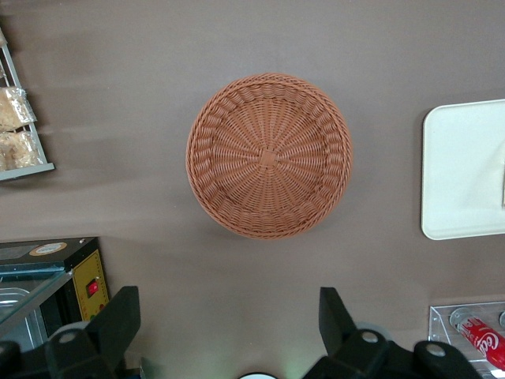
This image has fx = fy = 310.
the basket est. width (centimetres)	28.8
